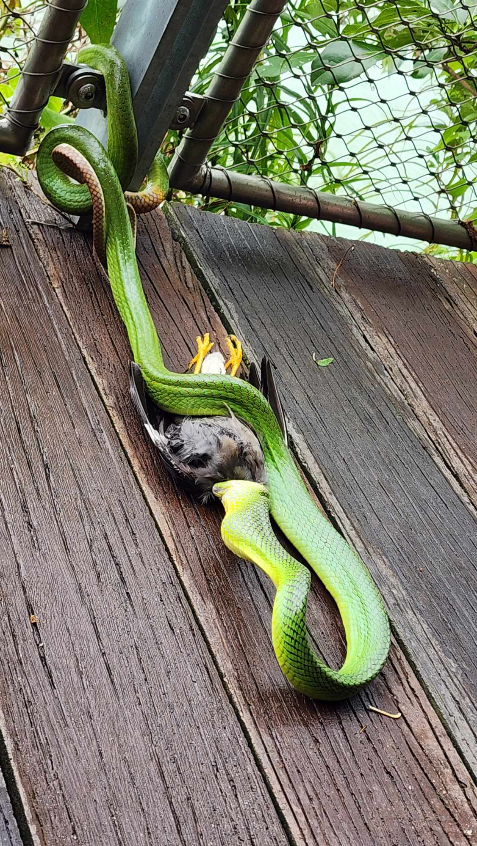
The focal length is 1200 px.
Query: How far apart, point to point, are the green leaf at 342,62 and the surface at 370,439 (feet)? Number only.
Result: 1.8
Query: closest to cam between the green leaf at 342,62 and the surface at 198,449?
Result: surface at 198,449
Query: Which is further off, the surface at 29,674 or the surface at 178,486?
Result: surface at 178,486
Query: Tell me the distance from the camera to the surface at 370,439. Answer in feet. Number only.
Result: 4.6
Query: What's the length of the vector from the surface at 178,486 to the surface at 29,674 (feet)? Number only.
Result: 0.9
